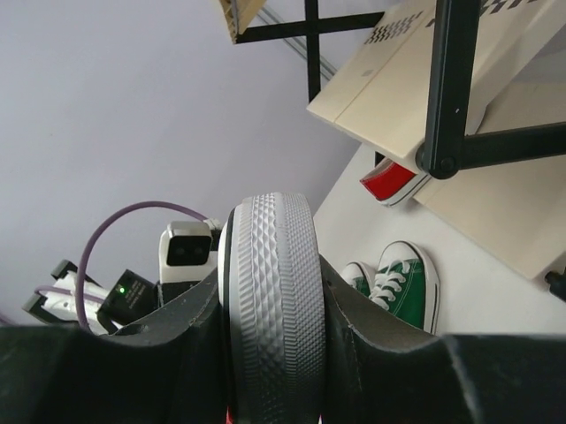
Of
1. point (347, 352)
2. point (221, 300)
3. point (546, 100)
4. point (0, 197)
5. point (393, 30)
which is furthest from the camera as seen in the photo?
point (0, 197)

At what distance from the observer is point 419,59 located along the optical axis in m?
0.380

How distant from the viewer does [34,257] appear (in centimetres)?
82.8

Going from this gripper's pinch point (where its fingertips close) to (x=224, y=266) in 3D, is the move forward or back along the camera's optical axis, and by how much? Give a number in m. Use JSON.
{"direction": "back", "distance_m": 0.047}

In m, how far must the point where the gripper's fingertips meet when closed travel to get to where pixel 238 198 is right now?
0.812

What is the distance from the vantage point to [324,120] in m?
0.578

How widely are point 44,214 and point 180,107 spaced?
0.418m

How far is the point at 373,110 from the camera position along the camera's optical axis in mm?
395

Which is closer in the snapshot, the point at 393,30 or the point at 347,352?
the point at 347,352

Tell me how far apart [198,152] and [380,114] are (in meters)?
0.627

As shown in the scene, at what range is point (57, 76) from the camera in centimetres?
79.0

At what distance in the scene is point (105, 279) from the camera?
35.07 inches

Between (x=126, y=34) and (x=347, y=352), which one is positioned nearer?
(x=347, y=352)

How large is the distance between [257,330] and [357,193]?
0.763m

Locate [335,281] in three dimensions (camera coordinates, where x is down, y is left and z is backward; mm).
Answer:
(21, -17, -110)

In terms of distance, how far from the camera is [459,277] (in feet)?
1.490

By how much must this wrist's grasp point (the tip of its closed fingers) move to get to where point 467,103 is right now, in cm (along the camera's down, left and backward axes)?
(-9.8, -13.2, -9.0)

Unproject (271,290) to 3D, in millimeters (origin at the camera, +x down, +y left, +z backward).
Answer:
(20, 3, -94)

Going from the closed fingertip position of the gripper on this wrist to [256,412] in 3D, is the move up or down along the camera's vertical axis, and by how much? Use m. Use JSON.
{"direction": "down", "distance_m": 0.033}

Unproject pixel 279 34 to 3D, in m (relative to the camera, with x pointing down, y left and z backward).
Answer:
(-0.327, 0.005, -0.621)

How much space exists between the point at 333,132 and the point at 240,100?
282mm

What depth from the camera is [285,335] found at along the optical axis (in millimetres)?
90

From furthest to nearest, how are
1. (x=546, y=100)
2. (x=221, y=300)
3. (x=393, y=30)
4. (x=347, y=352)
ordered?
1. (x=393, y=30)
2. (x=546, y=100)
3. (x=221, y=300)
4. (x=347, y=352)

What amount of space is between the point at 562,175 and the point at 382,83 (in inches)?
9.11

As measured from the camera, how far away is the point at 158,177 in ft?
2.897

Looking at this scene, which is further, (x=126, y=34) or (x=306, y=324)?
(x=126, y=34)

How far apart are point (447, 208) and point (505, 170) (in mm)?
89
